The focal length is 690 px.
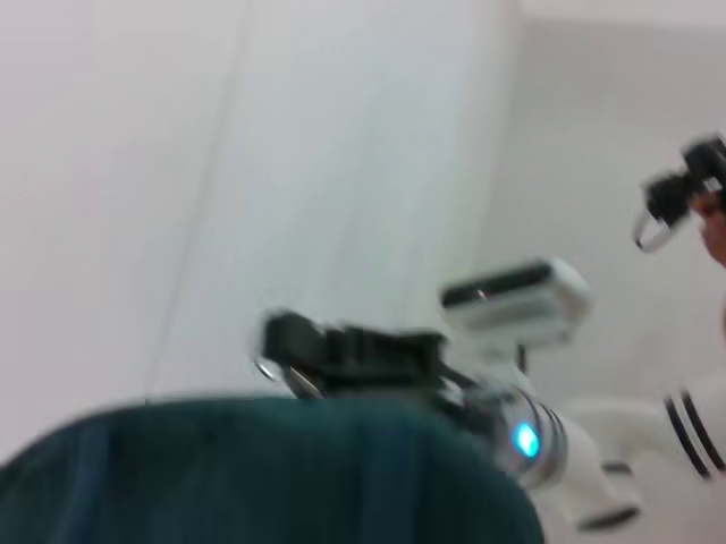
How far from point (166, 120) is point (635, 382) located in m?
1.124

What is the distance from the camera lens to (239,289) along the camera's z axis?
750 millimetres

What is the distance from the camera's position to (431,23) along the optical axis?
3.476ft

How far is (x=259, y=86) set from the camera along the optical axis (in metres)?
0.706

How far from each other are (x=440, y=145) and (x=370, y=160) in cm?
27.2

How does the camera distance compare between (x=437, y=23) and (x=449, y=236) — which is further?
(x=449, y=236)

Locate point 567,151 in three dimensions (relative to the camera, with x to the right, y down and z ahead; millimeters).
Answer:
(463, -272, 1521)

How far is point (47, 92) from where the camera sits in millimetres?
491

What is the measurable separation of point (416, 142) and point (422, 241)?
198mm

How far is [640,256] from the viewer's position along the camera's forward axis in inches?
56.58

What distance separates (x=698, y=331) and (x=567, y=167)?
43.1 centimetres

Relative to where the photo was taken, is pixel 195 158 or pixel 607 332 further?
pixel 607 332

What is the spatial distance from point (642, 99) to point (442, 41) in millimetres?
608

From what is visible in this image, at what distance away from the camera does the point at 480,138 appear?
1.392 m

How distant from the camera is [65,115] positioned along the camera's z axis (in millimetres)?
507

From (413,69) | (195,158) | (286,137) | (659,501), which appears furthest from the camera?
(659,501)

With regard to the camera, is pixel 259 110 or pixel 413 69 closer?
pixel 259 110

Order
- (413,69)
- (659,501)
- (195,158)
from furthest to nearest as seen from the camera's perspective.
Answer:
1. (659,501)
2. (413,69)
3. (195,158)

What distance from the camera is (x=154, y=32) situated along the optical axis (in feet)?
1.863

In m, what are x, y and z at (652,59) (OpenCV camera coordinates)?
(0.640, -0.466, 1.504)

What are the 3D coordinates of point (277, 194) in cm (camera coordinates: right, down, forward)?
(-8.8, -9.1, 77.3)

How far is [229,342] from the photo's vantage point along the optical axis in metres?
0.755

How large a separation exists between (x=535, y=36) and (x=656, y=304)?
664mm
